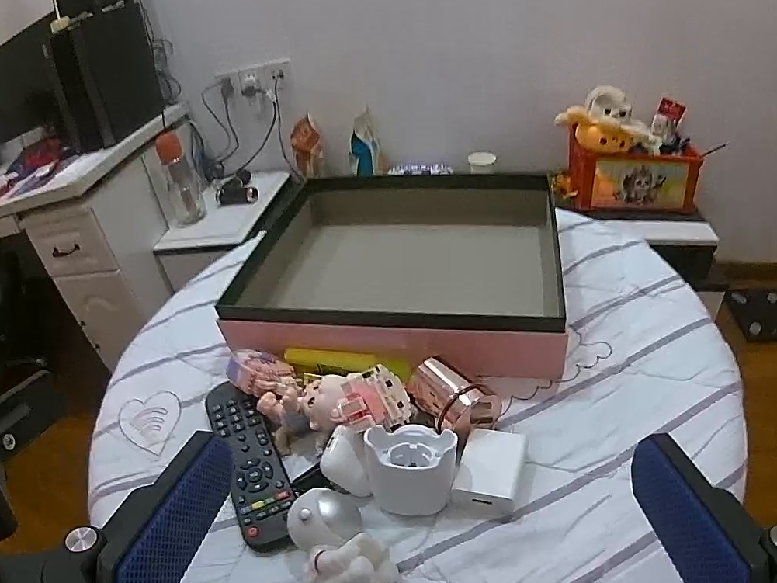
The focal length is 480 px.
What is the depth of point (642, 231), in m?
1.06
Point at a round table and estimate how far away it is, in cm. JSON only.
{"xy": [633, 392], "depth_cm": 33.6}
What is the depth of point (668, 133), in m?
1.14
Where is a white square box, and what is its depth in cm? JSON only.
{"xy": [490, 473], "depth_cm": 27.8}
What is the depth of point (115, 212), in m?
1.00
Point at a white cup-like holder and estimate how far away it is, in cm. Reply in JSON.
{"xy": [411, 470], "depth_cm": 26.2}
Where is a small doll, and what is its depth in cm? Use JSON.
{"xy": [314, 400], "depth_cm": 31.3}
